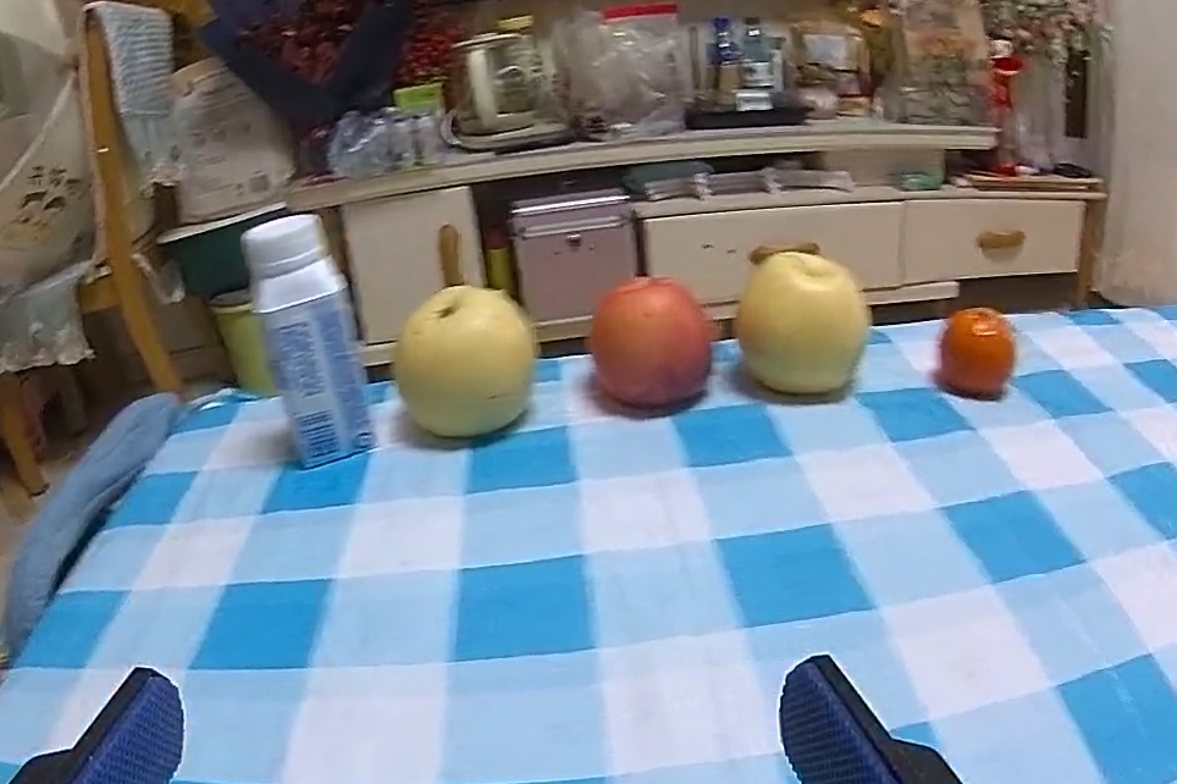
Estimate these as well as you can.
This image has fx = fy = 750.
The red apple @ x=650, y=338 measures 6.9 centimeters across.
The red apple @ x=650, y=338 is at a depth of 38.9 centimeters.
